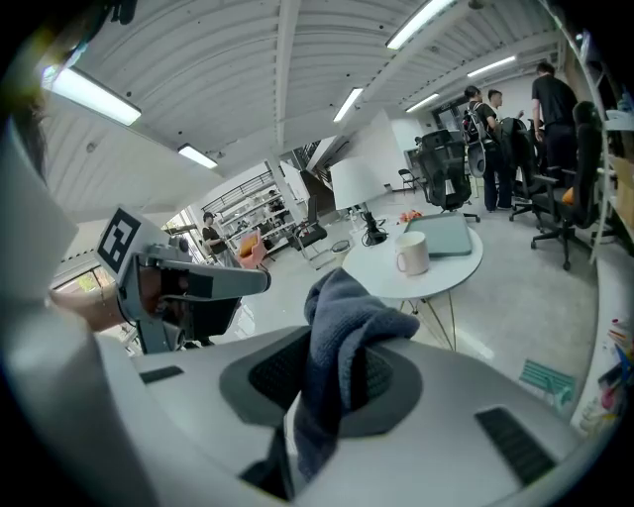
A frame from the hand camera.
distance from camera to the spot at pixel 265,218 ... 3.77 metres
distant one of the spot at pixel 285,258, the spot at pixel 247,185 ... the spot at pixel 247,185
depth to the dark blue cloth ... 0.08 metres
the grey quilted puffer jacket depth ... no grey quilted puffer jacket visible
